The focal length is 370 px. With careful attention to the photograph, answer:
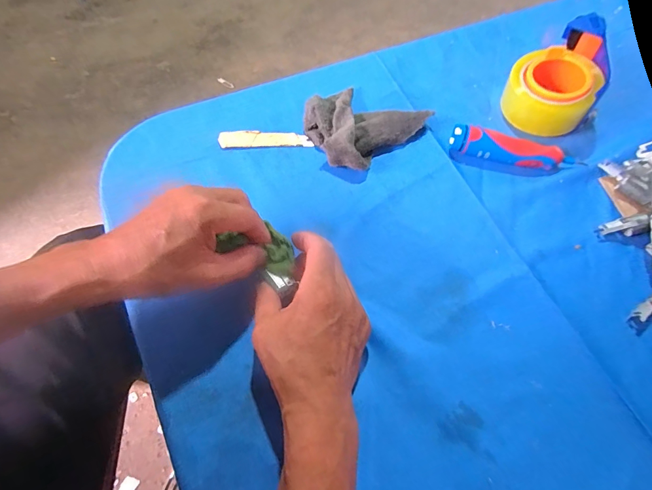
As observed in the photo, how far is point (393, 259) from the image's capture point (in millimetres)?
381

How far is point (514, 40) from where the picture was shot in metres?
0.564

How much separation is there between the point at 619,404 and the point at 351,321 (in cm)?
24.2

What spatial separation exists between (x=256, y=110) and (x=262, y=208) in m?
0.153

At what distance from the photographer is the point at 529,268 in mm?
378

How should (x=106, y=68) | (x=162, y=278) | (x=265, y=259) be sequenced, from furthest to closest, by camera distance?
(x=106, y=68) → (x=265, y=259) → (x=162, y=278)

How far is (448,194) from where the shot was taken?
1.393 feet

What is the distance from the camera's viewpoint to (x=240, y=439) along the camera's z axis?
298mm

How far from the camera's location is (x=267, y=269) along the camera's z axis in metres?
0.335

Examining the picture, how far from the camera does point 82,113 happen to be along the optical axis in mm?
1335

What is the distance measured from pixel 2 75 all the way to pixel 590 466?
190.9cm

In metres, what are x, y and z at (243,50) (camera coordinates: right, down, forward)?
(-0.338, -0.793, 1.517)

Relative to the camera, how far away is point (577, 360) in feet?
1.089

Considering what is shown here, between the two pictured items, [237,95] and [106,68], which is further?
[106,68]

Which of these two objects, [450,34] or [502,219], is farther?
[450,34]

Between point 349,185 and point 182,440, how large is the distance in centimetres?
29.4

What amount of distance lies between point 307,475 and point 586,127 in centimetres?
51.7

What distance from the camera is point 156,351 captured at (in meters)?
0.324

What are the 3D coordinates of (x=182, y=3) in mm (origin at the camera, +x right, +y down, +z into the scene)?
(-640, -1074, 1653)

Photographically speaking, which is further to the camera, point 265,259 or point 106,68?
point 106,68

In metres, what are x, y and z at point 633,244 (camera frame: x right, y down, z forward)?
(0.330, -0.001, 0.397)

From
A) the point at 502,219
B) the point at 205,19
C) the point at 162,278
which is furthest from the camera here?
the point at 205,19

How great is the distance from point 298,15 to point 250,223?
5.465 ft
